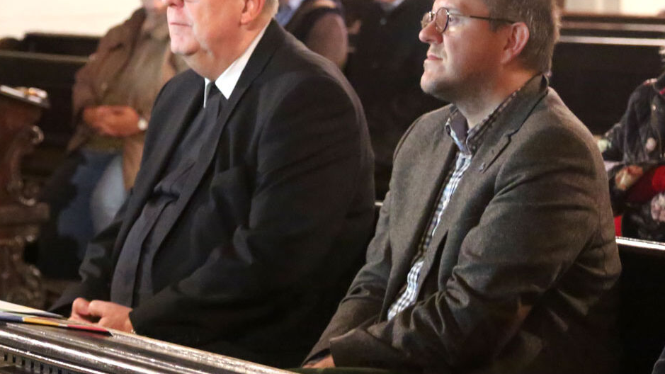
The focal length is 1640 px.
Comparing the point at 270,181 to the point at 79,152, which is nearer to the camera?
the point at 270,181

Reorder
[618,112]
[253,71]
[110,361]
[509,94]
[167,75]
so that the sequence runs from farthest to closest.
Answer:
[618,112]
[167,75]
[253,71]
[509,94]
[110,361]

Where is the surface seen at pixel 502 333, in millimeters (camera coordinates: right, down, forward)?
(282, 242, 2723)

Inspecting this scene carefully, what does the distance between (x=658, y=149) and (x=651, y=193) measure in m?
0.12

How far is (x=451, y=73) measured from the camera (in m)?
2.88

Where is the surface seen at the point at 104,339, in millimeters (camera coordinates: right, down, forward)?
(-357, 239, 2571)

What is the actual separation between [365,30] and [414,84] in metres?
0.44

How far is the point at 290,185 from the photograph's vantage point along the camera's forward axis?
3.29 metres

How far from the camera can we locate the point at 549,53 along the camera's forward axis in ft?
9.62

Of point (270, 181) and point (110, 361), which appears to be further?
point (270, 181)

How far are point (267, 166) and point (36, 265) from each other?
290 cm

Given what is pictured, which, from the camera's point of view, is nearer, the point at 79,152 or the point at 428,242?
the point at 428,242

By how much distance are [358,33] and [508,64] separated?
3.77 m

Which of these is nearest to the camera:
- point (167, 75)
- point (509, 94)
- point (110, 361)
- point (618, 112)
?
point (110, 361)

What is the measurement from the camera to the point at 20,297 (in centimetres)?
590

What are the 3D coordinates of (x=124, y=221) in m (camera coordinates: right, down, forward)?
(-0.46, 0.08, 3.61)

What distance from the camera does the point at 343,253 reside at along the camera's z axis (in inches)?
134

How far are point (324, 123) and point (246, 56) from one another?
10.4 inches

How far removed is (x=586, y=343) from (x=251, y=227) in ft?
2.53

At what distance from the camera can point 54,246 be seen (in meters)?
5.83

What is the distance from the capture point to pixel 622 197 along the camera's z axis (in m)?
3.75

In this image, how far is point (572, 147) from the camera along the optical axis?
276 centimetres

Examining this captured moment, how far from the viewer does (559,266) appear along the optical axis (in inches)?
108
